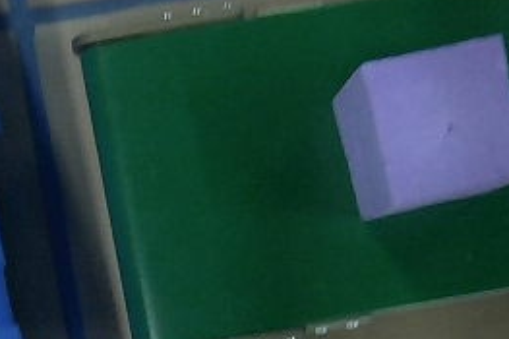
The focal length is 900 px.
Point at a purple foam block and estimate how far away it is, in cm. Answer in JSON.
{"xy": [430, 130], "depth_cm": 36.3}
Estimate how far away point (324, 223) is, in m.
0.416
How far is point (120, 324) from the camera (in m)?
0.488
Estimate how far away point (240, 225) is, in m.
0.416
